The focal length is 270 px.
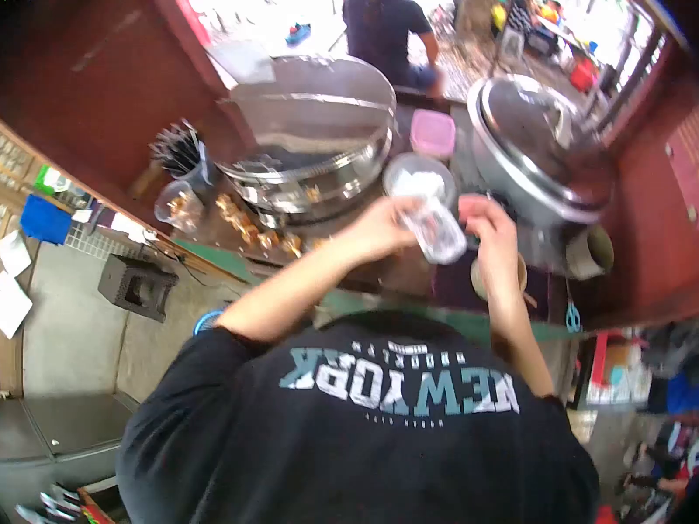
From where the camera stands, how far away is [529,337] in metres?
0.294

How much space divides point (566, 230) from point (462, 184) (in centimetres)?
31.5

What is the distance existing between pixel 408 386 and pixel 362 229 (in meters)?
0.204

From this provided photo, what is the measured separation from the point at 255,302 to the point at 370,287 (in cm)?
26.5

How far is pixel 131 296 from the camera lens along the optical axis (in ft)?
4.385

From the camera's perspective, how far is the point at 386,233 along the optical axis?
1.129 feet

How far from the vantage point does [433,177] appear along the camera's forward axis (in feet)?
1.824

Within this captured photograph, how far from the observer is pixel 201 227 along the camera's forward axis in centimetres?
62.1

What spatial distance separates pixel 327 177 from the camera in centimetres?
55.5

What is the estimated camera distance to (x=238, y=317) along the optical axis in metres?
0.330

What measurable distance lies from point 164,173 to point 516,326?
2.585 ft

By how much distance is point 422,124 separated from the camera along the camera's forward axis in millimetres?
616

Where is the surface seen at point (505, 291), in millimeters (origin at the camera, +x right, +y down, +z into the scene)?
(192, 34, 289)

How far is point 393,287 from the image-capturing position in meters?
0.537

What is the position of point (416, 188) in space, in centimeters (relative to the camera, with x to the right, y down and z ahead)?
(15.0, -16.6, 57.6)

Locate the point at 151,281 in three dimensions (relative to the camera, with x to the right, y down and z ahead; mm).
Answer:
(-1457, 126, 1592)
